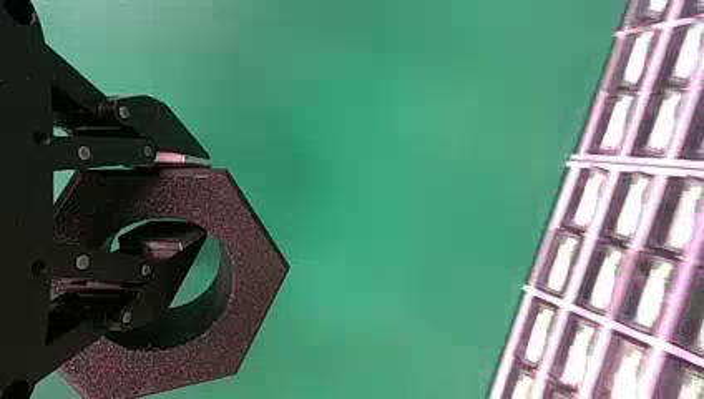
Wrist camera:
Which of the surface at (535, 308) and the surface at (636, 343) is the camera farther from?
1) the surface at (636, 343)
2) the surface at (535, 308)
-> 2) the surface at (535, 308)
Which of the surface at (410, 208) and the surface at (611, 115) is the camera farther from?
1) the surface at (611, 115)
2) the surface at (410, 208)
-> 1) the surface at (611, 115)
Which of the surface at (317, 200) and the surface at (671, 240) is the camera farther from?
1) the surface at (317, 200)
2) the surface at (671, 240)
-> 2) the surface at (671, 240)
